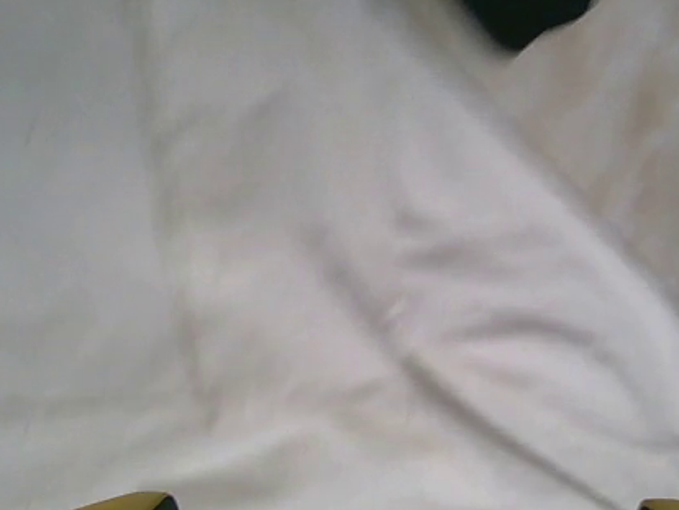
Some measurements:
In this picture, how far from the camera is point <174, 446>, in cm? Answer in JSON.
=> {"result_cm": 21.7}
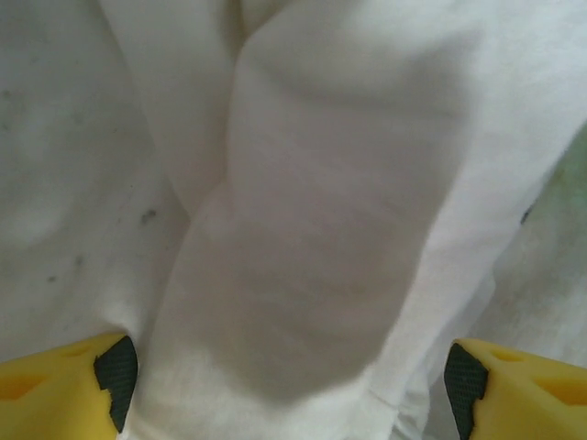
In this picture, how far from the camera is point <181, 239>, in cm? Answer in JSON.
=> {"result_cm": 12.0}
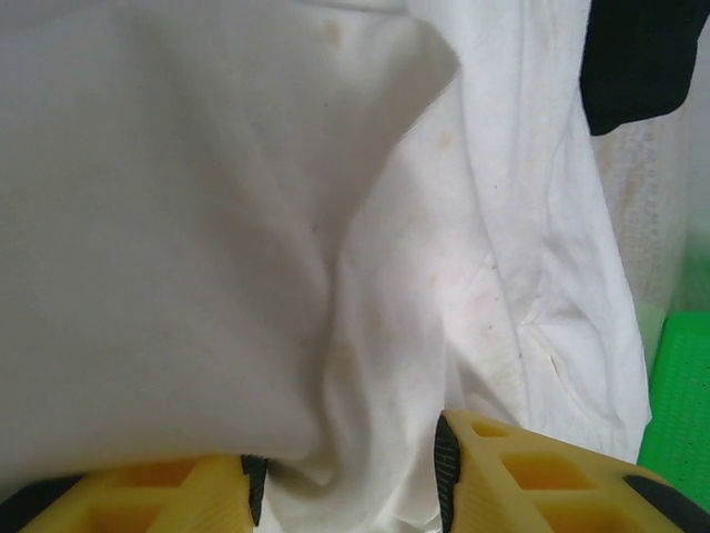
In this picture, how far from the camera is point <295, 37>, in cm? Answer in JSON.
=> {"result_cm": 10.1}
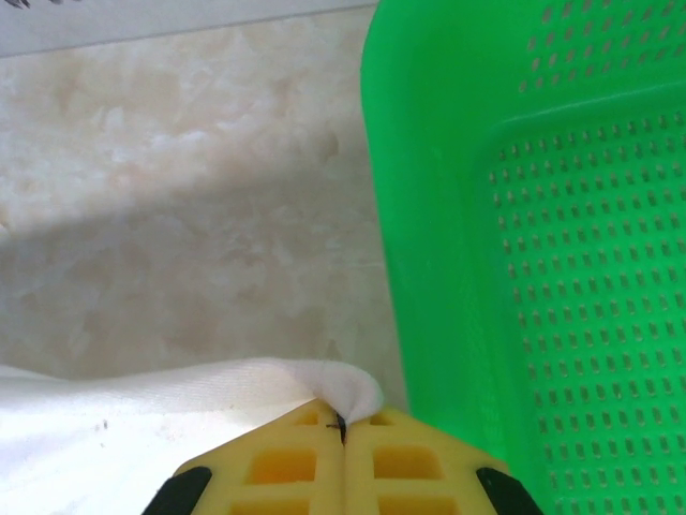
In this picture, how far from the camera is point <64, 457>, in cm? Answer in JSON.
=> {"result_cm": 22.5}
